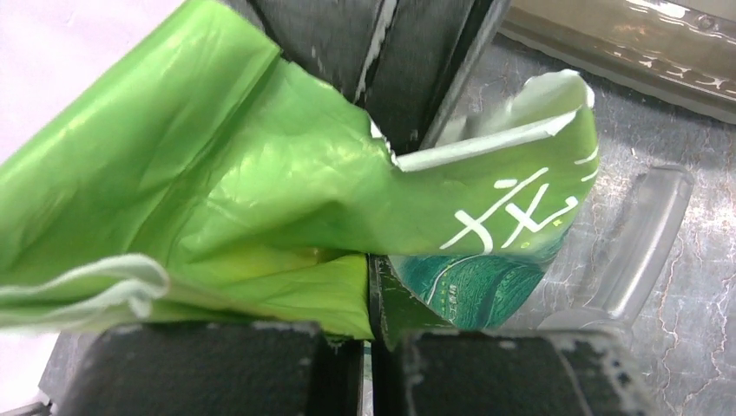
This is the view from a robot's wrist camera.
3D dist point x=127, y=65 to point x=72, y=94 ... 42.4 centimeters
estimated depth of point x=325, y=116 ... 9.3 centimeters
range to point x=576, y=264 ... 28.2 centimeters
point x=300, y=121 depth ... 9.3 centimeters
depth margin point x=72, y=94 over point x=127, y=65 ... 31.6 centimeters
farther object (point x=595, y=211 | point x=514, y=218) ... point x=595, y=211
